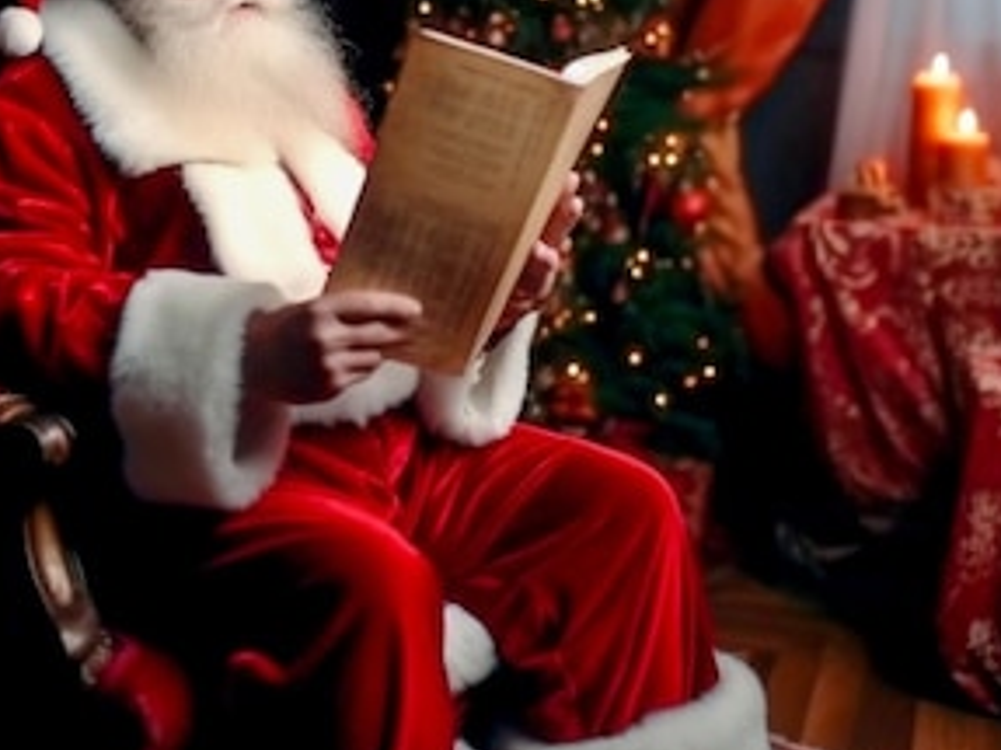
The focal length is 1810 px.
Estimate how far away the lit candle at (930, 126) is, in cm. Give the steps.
Edges: (931, 56), (928, 193)
Physical span: about 24.3 cm
Span in the image = sqrt((931 - 928)^2 + (193 - 56)^2) = 137 px
Depth = focal length * physical span / span in the image = 1810 * 24.3 / 137 = 321.0 cm
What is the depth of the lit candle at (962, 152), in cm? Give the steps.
Edges: (962, 106), (961, 190)
Physical span: about 14.6 cm
Span in the image = sqrt((962 - 961)^2 + (190 - 106)^2) = 84 px
Depth = focal length * physical span / span in the image = 1810 * 14.6 / 84 = 314.6 cm
